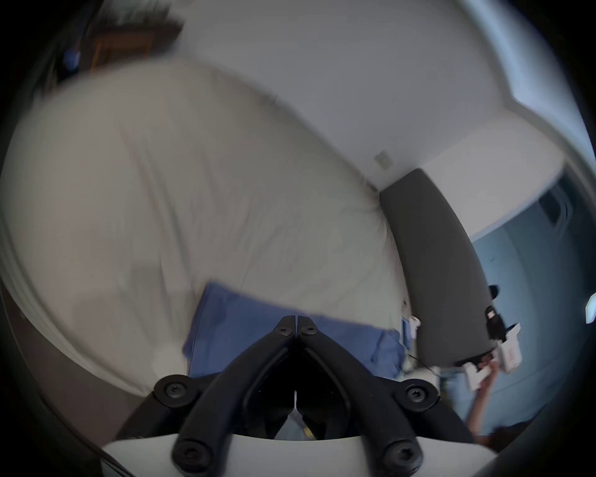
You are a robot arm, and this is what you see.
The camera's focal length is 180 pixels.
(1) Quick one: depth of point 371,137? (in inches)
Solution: Approximately 45.9 in
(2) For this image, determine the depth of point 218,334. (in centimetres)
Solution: Approximately 20.9 cm
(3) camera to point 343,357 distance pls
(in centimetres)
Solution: Approximately 6.5 cm
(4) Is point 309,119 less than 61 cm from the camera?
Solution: No
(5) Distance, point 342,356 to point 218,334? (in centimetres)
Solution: Approximately 21.1 cm
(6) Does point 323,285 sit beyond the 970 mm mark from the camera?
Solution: No
